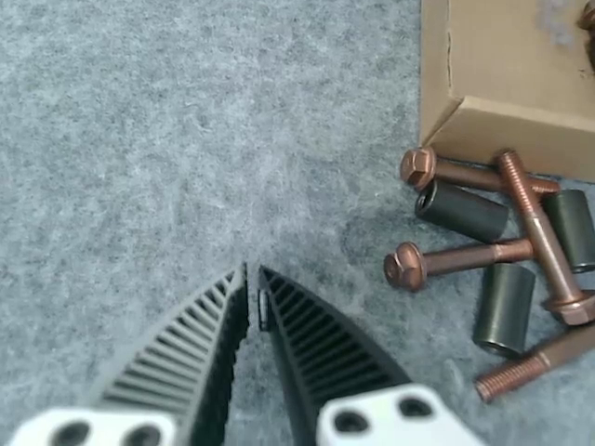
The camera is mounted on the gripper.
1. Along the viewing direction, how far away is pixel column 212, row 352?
9.4 cm
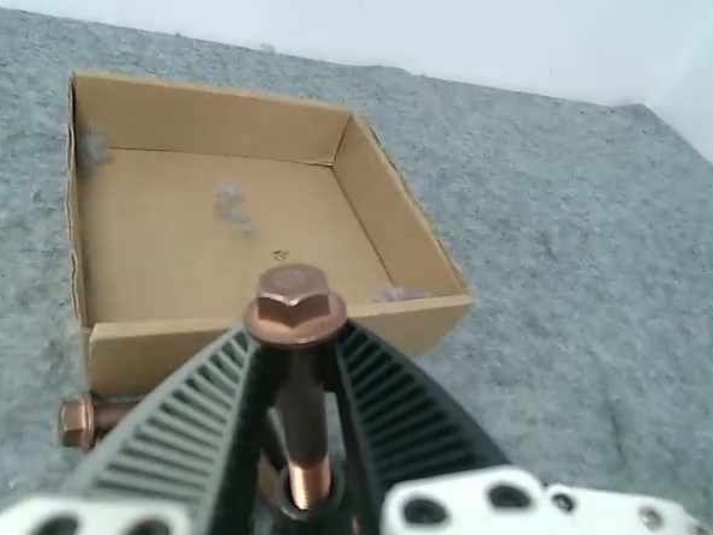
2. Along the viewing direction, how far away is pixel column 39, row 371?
22.2 cm
